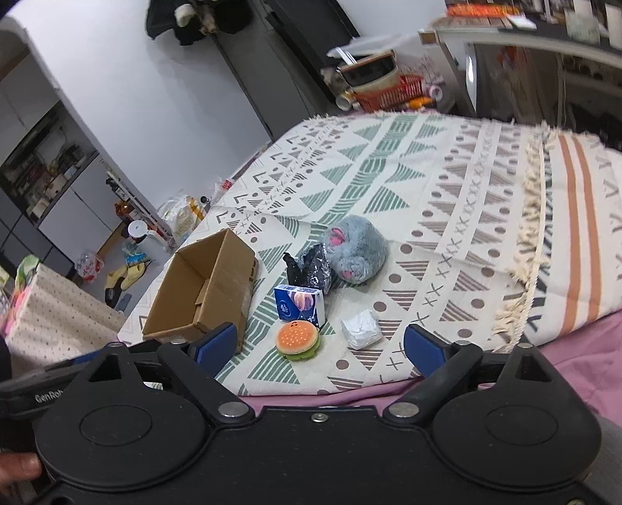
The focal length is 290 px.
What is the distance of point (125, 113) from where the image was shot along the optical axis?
1.14 meters

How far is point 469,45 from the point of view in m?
0.70

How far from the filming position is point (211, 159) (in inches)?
63.77

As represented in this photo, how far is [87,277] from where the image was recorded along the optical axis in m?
1.94

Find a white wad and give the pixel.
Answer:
[360,329]

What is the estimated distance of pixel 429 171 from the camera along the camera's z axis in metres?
0.49

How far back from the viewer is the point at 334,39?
2.745ft

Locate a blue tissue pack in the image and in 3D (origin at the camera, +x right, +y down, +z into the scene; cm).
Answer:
(299,302), at (-2.7, 6.4, 39.0)

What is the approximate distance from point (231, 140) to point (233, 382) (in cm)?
166.1

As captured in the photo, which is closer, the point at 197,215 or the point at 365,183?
the point at 365,183

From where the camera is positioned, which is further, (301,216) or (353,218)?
(301,216)

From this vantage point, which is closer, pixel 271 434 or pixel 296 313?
pixel 271 434

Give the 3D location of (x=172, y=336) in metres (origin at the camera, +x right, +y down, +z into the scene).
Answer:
(-0.223, 0.123, 0.388)

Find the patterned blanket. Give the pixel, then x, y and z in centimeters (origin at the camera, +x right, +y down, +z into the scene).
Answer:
[447,186], at (22.4, -12.2, 46.2)

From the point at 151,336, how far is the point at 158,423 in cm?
43.5

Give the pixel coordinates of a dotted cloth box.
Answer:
(54,314)

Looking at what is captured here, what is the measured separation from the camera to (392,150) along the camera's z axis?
1.948ft

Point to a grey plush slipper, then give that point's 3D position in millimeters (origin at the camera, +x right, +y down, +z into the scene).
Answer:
[356,252], at (49, -4, 376)

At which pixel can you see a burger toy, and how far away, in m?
(297, 338), 0.360 m

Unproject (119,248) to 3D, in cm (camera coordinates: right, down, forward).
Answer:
(-172.0, -6.1, 208.2)

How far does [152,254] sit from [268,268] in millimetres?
1373

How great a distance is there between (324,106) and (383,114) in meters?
0.31

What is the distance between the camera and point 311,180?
0.65m
